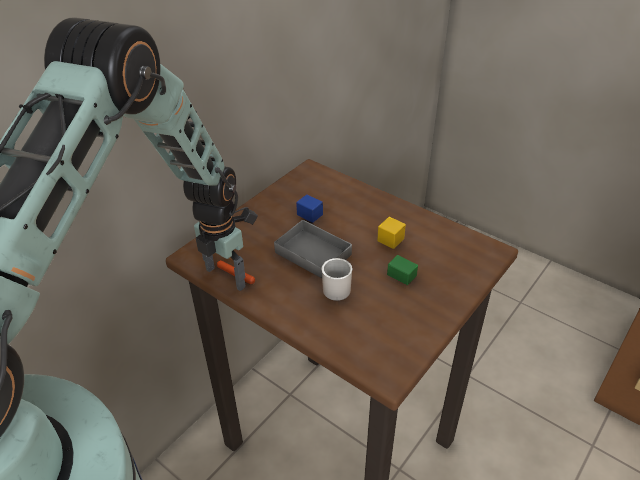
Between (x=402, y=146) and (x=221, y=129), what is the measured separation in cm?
100.1

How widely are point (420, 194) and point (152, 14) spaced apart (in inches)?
65.33

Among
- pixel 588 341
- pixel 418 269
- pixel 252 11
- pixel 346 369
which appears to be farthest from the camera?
pixel 588 341

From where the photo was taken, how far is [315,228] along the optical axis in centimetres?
133.1

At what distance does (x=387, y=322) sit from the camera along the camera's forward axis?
1154mm

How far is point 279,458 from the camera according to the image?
1.781m

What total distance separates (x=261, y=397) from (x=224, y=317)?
34.4 centimetres

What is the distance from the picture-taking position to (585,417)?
73.72 inches

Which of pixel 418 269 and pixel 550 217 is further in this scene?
pixel 550 217

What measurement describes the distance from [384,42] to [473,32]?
0.436 meters

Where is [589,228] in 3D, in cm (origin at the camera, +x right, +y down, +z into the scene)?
(100.4, -4.3, 222.6)

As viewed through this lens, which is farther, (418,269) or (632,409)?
(632,409)

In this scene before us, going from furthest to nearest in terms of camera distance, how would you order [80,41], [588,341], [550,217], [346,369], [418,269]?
[550,217] > [588,341] > [418,269] > [346,369] > [80,41]

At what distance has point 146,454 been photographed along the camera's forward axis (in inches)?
68.32

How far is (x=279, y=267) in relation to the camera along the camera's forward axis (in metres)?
1.274

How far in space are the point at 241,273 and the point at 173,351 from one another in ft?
1.837

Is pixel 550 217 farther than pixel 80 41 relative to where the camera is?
Yes

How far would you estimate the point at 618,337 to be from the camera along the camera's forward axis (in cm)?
211.1

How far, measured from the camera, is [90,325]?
4.424 ft

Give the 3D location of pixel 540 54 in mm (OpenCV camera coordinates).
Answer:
(737, -620, 1996)

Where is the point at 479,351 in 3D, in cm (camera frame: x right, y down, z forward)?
(55.3, 38.7, 207.2)

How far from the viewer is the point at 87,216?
1.218 meters

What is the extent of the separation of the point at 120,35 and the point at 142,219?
70.7 centimetres
